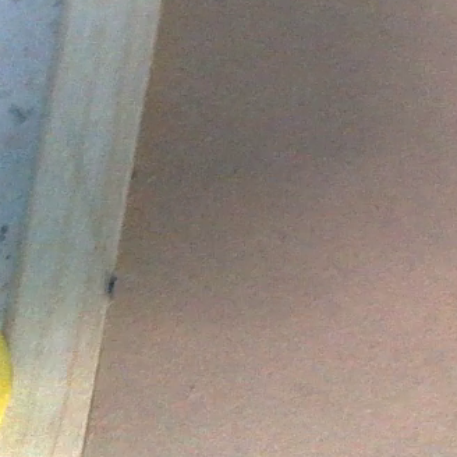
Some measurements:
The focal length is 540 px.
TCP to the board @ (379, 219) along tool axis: 0.063 m
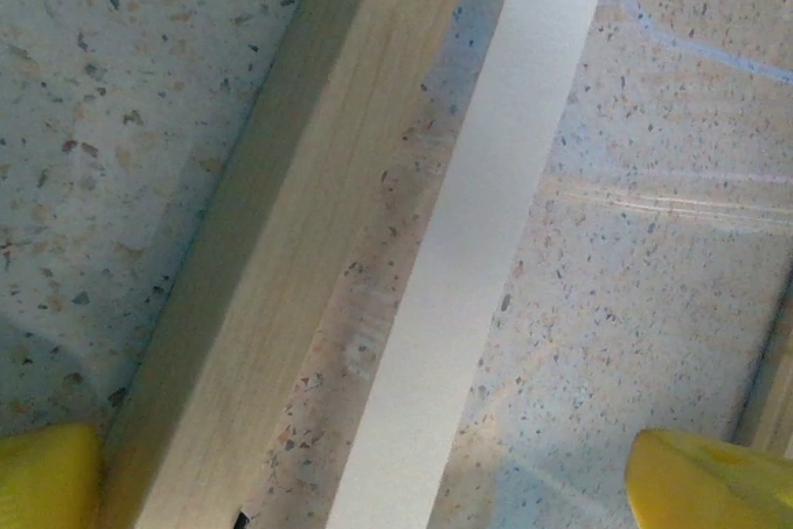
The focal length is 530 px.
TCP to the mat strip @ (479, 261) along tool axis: 0.056 m
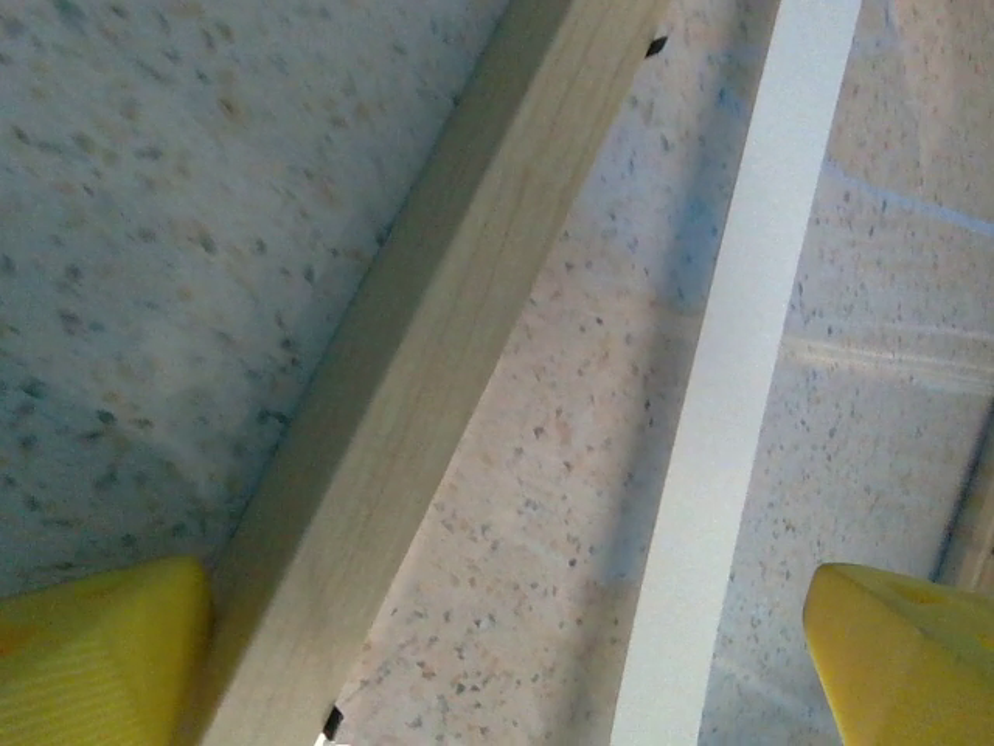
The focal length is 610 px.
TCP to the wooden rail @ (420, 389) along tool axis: 0.023 m
